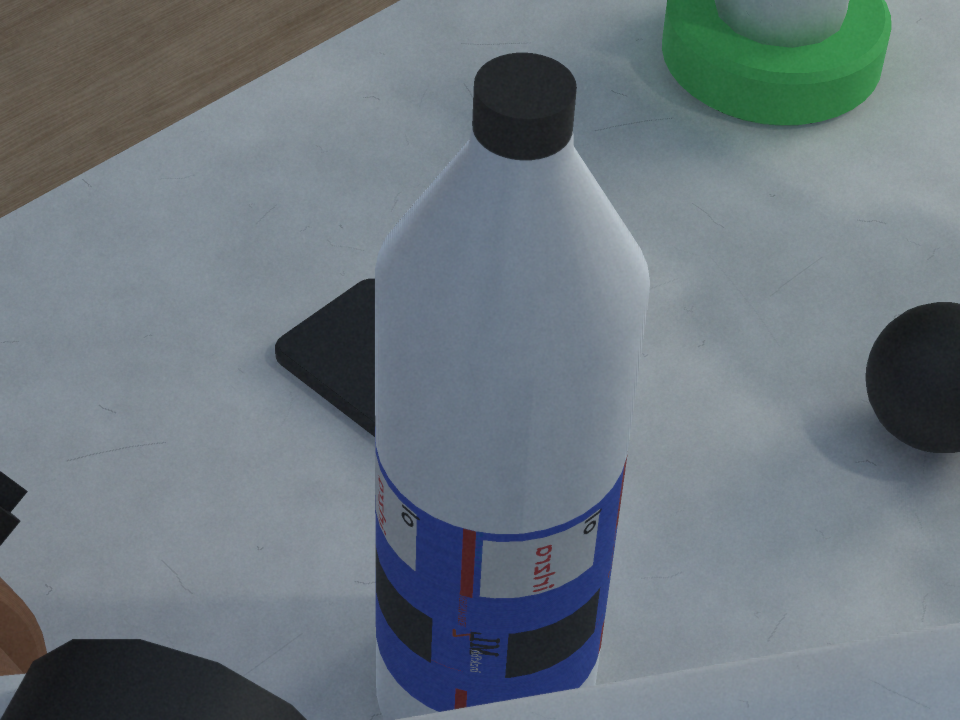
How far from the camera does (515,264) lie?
0.613m

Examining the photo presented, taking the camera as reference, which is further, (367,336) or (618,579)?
(367,336)

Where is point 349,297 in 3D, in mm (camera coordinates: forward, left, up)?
(958, 61, 29)

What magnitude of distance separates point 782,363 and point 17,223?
1.226 ft

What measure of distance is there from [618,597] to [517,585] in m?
0.161

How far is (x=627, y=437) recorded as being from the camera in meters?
0.692

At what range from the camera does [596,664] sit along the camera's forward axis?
0.791 m

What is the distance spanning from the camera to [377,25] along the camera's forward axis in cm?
110.9

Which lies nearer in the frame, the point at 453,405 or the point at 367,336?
the point at 453,405

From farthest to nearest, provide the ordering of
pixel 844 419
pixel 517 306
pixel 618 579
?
1. pixel 844 419
2. pixel 618 579
3. pixel 517 306

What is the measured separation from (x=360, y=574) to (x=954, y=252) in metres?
0.348

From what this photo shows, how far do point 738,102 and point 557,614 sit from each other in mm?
411

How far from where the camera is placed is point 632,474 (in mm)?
902

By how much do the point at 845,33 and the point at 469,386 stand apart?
1.656 feet

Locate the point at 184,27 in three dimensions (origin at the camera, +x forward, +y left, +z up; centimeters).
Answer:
(238.2, 34.3, 38.6)

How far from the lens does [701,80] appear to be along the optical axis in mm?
1060

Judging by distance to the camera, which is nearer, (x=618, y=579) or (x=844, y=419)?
(x=618, y=579)

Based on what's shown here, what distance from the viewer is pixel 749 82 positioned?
104.3 centimetres

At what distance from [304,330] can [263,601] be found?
5.80 inches

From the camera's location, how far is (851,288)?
985mm

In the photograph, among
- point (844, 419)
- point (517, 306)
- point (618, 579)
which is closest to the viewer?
point (517, 306)

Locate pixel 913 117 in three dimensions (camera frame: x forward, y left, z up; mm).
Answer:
(1073, -227, 127)

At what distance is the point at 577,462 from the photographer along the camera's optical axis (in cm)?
66.4
